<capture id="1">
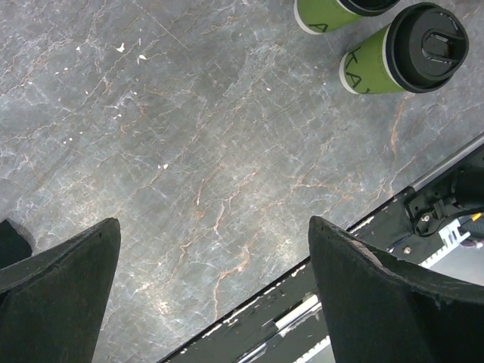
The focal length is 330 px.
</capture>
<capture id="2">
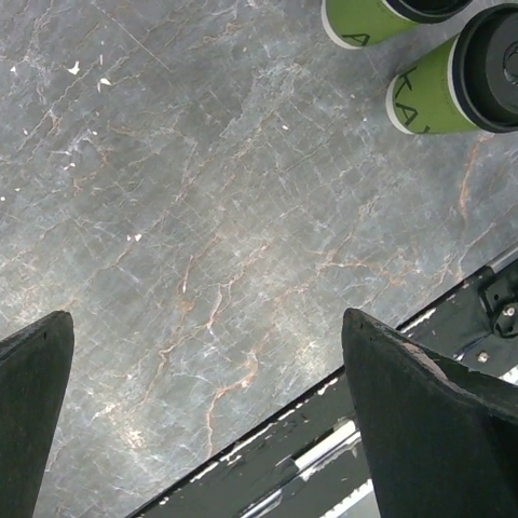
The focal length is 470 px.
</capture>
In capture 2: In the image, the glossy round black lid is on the right.
